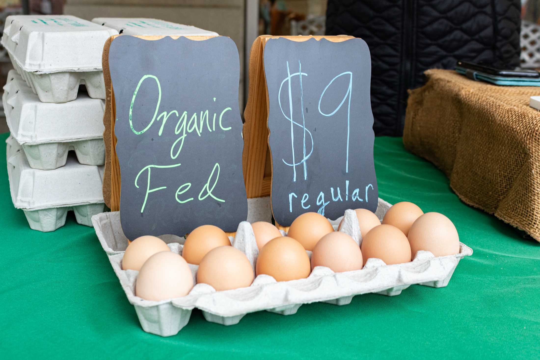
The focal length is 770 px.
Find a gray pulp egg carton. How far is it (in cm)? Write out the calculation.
Location: (267, 284)
Edge pixels: (121, 281), (470, 254)
Size in the image = √((470 − 121)² + (281 − 254)²) = 350 px
Actual size ≈ 28.2 cm
Distance = focal length × actual size ÷ size in the image = 770 × 28.2 ÷ 350 = 62.0 cm
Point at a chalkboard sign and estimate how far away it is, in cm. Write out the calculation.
Location: (178, 134)
Edge pixels: (170, 37), (184, 233)
Size in the image = √((184 − 170)² + (233 − 37)²) = 196 px
Actual size ≈ 18.2 cm
Distance = focal length × actual size ÷ size in the image = 770 × 18.2 ÷ 196 = 71.5 cm
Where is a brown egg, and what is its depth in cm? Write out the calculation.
Location: (164, 277)
Edge pixels: (135, 287), (189, 269)
Size in the image = √((189 − 135)² + (287 − 269)²) = 57 px
Actual size ≈ 4.5 cm
Distance = focal length × actual size ÷ size in the image = 770 × 4.5 ÷ 57 = 60.8 cm
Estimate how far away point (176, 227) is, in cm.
72.4
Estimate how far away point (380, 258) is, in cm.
66.7
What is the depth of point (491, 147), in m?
0.871
